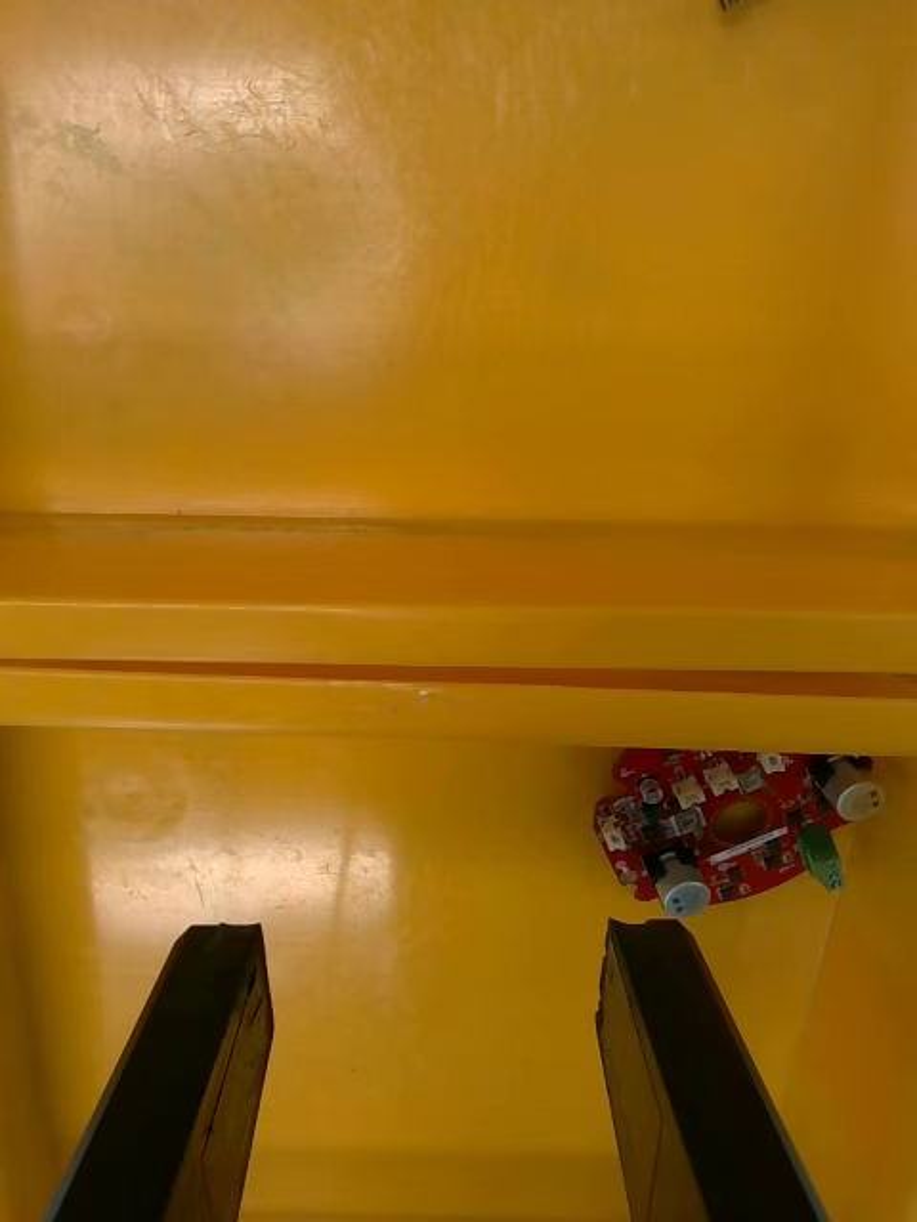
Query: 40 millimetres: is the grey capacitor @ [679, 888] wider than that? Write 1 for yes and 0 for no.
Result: 0
